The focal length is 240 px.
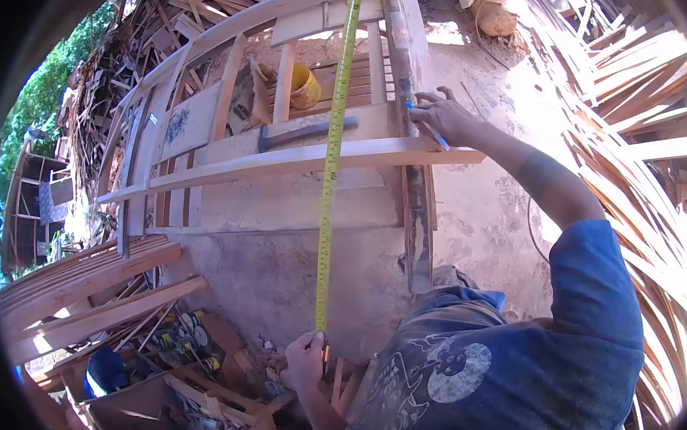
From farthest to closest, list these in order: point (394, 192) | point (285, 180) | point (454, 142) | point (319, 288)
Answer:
1. point (285, 180)
2. point (394, 192)
3. point (319, 288)
4. point (454, 142)

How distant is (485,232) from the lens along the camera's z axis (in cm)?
121.5

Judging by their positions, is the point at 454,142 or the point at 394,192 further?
the point at 394,192

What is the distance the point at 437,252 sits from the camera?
4.334ft

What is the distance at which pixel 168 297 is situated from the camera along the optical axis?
73.31 inches

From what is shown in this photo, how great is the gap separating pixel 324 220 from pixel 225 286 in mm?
1653

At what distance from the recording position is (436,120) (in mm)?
381

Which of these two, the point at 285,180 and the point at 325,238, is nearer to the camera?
the point at 325,238

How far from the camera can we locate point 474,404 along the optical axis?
0.132 m

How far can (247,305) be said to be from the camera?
1586mm

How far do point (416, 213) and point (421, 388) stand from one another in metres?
0.405

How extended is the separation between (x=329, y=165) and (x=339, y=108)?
9.0 centimetres

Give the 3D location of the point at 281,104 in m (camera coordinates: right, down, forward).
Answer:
(-0.216, -0.373, 0.749)

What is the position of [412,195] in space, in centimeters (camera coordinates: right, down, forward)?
(16.0, -4.4, 55.1)

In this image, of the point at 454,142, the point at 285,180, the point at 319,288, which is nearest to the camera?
the point at 454,142

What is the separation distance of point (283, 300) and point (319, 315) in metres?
1.183

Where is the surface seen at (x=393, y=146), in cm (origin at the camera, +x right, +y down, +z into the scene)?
(11.9, -16.4, 56.2)

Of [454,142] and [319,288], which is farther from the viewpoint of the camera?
[319,288]

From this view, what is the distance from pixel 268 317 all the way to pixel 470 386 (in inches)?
64.08

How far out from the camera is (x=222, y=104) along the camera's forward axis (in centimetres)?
84.9

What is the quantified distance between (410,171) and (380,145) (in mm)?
96

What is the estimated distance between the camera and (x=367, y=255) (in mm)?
1253

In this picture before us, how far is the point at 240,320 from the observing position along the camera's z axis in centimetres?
158.9
